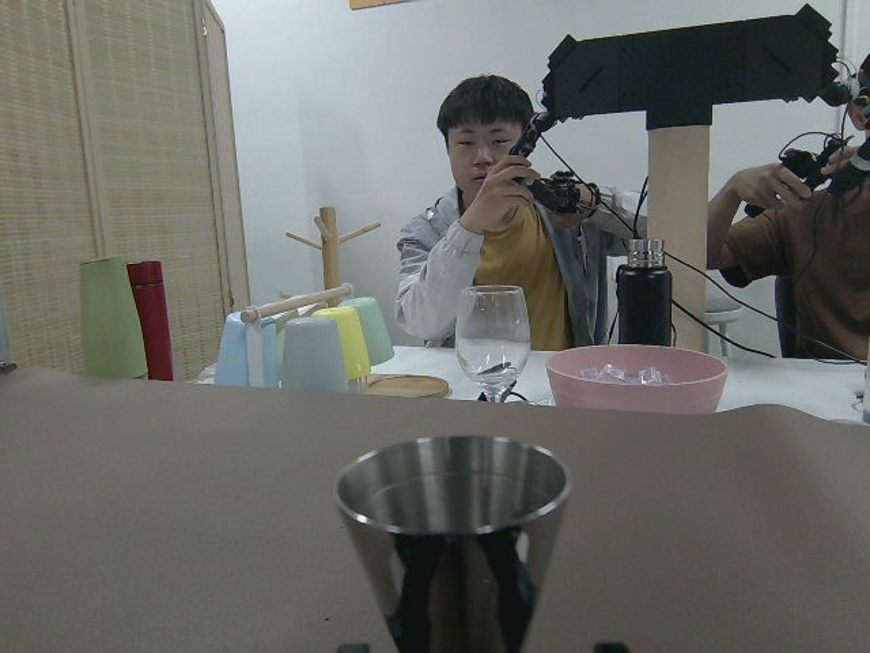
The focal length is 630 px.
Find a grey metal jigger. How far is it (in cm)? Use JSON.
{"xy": [451, 517], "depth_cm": 14.7}
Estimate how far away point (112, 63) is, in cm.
154.9
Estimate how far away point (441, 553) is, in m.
0.106
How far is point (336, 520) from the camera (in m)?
0.357
